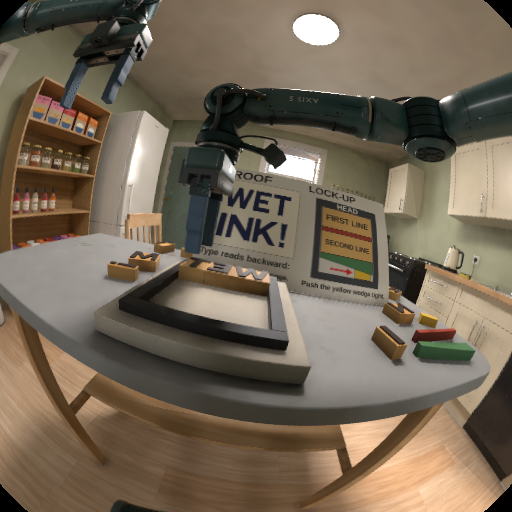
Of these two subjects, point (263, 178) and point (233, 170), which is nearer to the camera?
point (233, 170)

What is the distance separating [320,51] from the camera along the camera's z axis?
1.071 m

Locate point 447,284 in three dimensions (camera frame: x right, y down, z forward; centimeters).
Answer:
(153.1, 22.8, 113.8)

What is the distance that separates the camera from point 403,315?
29.3 centimetres

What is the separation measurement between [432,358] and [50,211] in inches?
85.75

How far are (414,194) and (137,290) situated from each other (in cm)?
312.7

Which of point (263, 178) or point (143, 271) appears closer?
point (143, 271)

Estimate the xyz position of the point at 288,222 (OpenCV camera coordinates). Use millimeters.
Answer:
(67, -69, 419)

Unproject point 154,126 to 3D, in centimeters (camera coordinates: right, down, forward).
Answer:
(-107.5, -137.1, 170.5)

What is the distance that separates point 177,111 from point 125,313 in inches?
146.75

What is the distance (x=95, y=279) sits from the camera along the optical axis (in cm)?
24.6

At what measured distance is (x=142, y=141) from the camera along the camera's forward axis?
1.609m

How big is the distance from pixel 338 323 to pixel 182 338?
224mm

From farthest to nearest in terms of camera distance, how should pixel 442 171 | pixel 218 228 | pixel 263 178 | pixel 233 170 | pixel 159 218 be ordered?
pixel 442 171, pixel 159 218, pixel 263 178, pixel 218 228, pixel 233 170

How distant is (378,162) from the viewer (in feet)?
10.077

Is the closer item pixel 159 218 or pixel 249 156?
pixel 159 218

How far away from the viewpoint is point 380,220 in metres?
0.441

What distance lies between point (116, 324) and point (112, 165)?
2129 mm

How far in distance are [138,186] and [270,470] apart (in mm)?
2412

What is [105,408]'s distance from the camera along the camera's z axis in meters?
0.615

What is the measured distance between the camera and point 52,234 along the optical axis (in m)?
1.290

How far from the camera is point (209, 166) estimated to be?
0.715ft

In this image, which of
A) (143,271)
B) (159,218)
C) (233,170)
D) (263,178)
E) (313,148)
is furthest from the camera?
(313,148)
